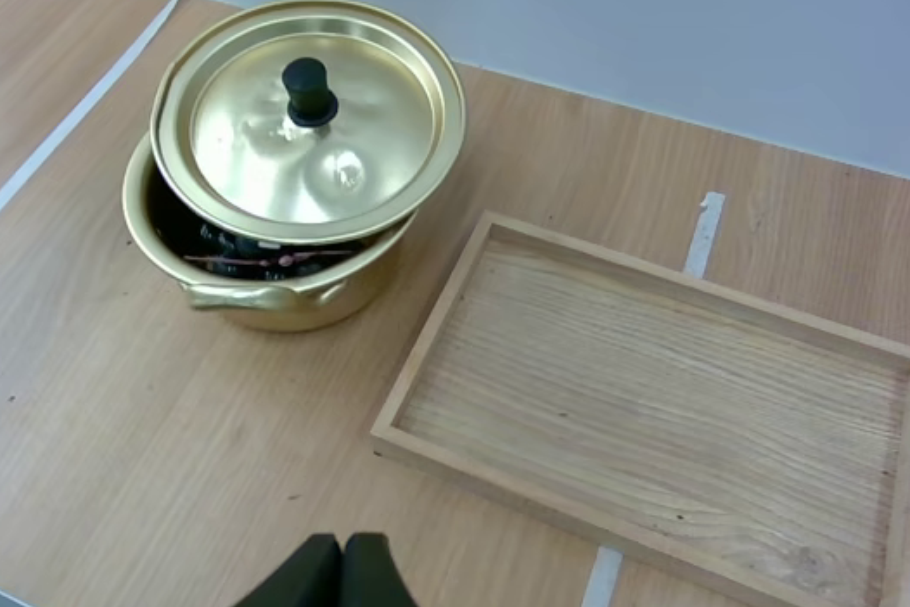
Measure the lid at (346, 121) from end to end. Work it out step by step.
Real span ≈ 16.4 cm
Edges: (153, 121), (464, 121)
Span in pixels = 464 - 153 = 311 px
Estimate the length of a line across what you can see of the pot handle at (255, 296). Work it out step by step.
Real span ≈ 7.5 cm
Edges: (189, 298), (338, 295)
Span in pixels = √((338 - 189)² + (298 - 295)²) = 149 px
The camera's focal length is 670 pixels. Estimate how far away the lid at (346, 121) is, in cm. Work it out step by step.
Distance = focal length · real span / span in pixels = 670 · 16.4 / 311 = 35.3 cm
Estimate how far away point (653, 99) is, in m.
0.466
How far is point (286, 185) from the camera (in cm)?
34.1
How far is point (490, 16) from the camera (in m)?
0.462
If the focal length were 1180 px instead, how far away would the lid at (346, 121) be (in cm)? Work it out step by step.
Distance = focal length · real span / span in pixels = 1180 · 16.4 / 311 = 62.2 cm
